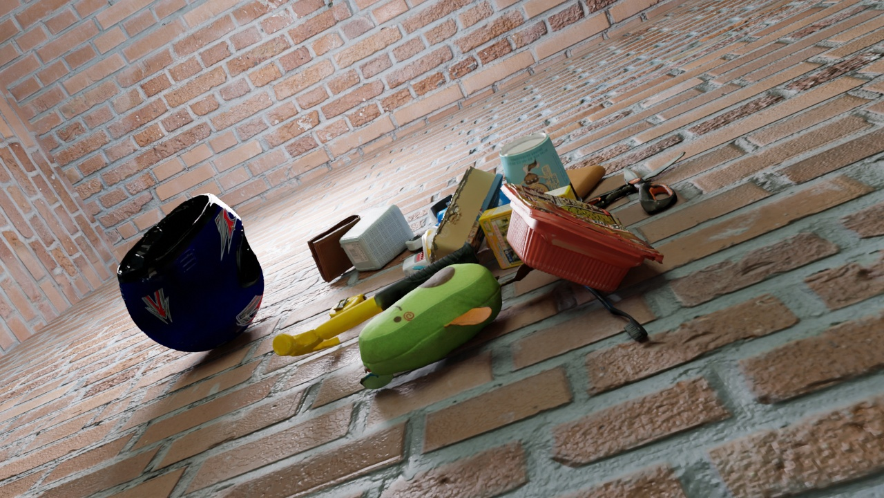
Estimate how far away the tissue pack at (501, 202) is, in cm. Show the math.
Opposite edges: (434, 215), (504, 194)
Physical span ≈ 13.4 cm
Span in pixels = √((504 - 434)² + (215 - 194)²) = 73 px
Focal length ≈ 630 px
Distance from the camera = focal length × physical span / span in pixels = 630 × 13.4 / 73 = 115.6 cm
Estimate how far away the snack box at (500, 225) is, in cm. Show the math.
Opposite edges: (483, 232), (575, 198)
Physical span ≈ 13.9 cm
Span in pixels = √((575 - 483)² + (232 - 198)²) = 98 px
Distance from the camera = focal length × physical span / span in pixels = 630 × 13.9 / 98 = 89.4 cm
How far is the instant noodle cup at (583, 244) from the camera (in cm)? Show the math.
Opposite edges: (511, 214), (661, 262)
Physical span ≈ 18.5 cm
Span in pixels = √((661 - 511)² + (262 - 214)²) = 157 px
Distance from the camera = focal length × physical span / span in pixels = 630 × 18.5 / 157 = 74.2 cm
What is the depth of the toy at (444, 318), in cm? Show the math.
Opposite edges: (363, 386), (527, 266)
Physical span ≈ 24.9 cm
Span in pixels = √((527 - 363)² + (386 - 266)²) = 203 px
Distance from the camera = focal length × physical span / span in pixels = 630 × 24.9 / 203 = 77.3 cm
